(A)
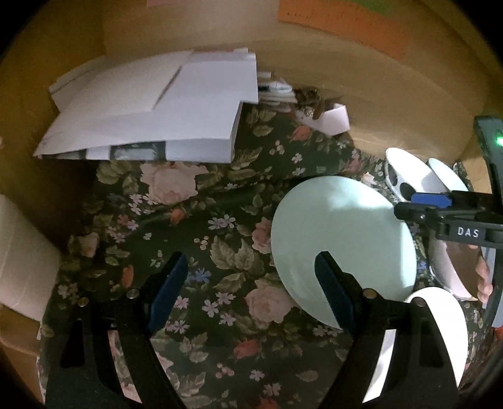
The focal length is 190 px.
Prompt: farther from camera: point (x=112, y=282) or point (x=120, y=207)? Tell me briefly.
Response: Farther: point (x=120, y=207)

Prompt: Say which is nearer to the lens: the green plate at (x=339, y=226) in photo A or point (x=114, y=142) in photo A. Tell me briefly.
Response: Going with point (x=114, y=142) in photo A.

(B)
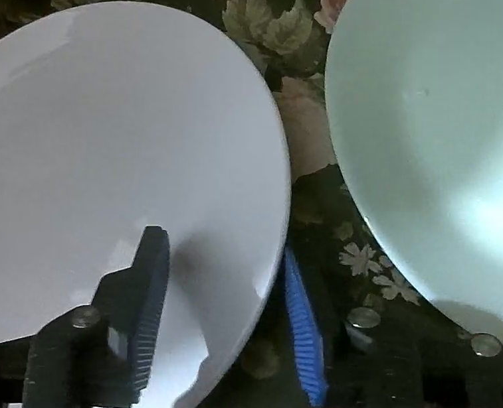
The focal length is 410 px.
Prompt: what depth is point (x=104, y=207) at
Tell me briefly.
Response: That's 5.8 in.

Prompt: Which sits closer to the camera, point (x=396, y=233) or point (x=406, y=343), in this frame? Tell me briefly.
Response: Looks like point (x=406, y=343).

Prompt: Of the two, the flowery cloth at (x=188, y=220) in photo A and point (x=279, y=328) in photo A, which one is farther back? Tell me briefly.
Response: Looks like the flowery cloth at (x=188, y=220) in photo A.

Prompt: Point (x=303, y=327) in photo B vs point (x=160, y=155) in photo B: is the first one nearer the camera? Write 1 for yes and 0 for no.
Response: 1

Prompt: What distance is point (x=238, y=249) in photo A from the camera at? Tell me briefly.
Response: Depth: 7.2 in.

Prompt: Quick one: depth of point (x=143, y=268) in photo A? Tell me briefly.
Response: I'd estimate 6.4 in.

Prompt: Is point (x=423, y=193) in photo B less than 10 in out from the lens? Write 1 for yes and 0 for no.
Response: 1

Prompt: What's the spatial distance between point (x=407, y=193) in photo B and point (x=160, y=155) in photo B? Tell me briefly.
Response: That's roughly 3.4 in.

